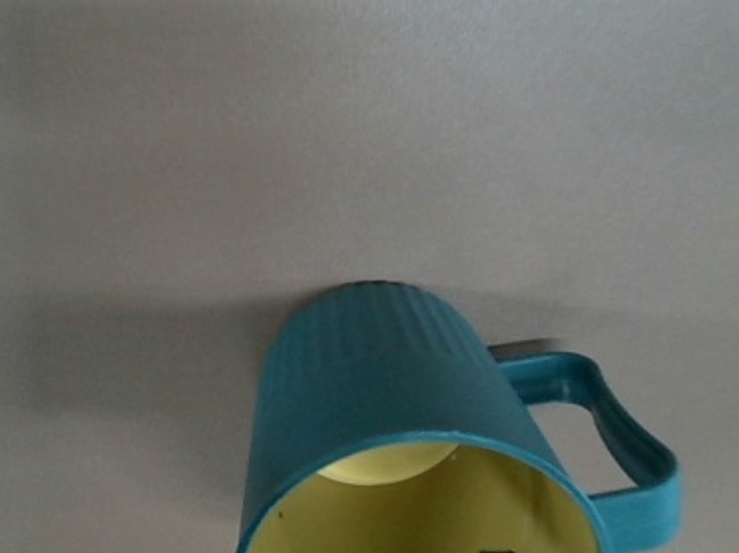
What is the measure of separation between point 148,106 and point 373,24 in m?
0.067

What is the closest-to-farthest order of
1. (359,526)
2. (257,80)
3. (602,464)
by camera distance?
(257,80)
(359,526)
(602,464)

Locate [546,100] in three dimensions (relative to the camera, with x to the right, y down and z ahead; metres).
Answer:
(0.050, -0.050, 0.225)

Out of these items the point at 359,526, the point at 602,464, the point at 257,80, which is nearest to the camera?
the point at 257,80

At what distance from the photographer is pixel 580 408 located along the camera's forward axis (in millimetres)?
262

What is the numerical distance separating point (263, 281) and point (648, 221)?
118 millimetres

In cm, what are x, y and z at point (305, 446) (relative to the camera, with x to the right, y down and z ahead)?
(-1.4, 3.6, 16.3)

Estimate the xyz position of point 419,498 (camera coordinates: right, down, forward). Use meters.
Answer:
(0.016, 0.072, 0.250)

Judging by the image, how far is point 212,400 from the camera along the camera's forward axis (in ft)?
0.811

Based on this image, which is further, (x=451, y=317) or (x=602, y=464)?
(x=602, y=464)

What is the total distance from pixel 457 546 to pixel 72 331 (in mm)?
133

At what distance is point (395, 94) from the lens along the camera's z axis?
0.220 m

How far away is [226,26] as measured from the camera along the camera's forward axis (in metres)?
0.209

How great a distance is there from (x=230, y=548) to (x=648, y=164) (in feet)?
0.614

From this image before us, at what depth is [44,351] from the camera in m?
0.236

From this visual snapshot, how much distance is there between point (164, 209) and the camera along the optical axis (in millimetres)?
224

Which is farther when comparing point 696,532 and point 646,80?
point 696,532

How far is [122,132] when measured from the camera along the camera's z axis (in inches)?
8.49

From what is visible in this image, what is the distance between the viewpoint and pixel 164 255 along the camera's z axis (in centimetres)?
22.9

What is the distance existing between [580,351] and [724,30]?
10.3 centimetres

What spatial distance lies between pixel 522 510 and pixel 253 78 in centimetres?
13.9

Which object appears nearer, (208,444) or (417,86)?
(417,86)

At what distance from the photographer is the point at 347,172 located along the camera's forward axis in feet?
0.743
